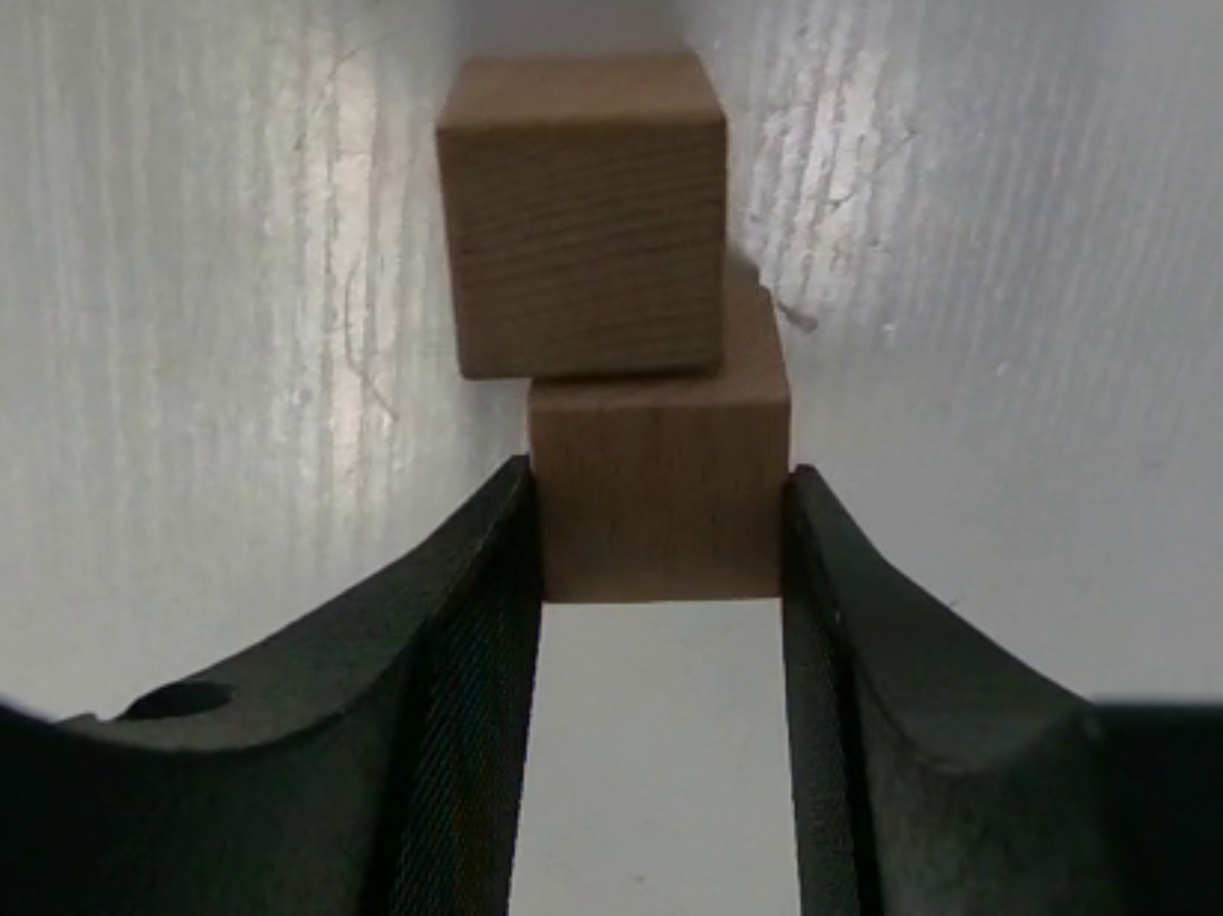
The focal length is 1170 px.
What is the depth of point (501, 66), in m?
0.14
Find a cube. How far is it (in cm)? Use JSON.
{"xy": [584, 165], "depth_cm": 11.8}
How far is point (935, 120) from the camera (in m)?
0.15
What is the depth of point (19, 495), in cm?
16.1
